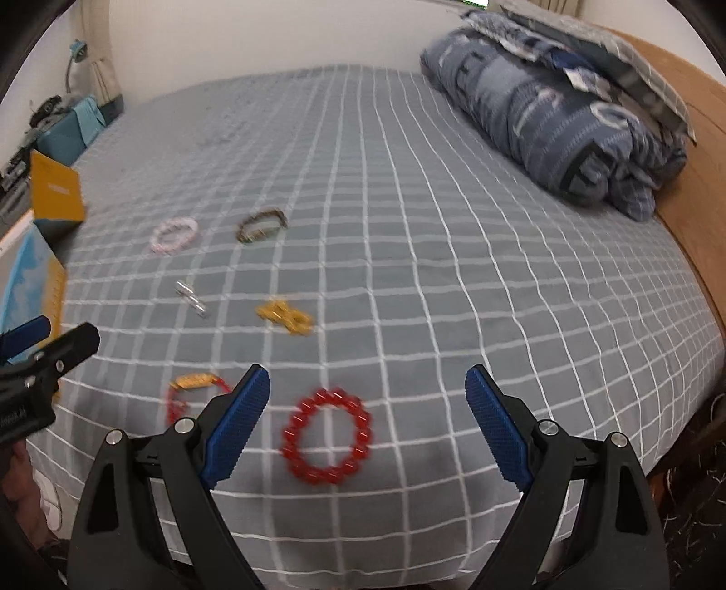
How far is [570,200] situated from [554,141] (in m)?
0.127

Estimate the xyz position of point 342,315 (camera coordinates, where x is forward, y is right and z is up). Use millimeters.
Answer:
(256, -26, -18)

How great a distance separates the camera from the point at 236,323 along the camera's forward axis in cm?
23.9

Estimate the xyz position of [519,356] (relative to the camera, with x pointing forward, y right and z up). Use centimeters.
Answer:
(23.7, 14.3, -5.9)

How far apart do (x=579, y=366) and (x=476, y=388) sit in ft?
0.725

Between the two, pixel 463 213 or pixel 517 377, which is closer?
pixel 517 377

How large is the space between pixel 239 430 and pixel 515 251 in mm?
345

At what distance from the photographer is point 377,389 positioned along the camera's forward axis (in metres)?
0.216

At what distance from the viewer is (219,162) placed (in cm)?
44.8

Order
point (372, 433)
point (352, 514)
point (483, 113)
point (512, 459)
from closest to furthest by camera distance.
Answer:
point (512, 459) → point (352, 514) → point (372, 433) → point (483, 113)

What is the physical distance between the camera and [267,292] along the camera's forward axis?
0.866ft

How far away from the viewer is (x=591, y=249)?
33.5cm

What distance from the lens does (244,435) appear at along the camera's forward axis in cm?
8.1

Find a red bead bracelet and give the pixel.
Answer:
[327,438]

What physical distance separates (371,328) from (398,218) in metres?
0.161

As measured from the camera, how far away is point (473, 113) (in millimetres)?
616

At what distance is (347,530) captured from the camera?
14.4 cm

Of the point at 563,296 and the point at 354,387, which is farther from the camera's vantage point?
the point at 563,296
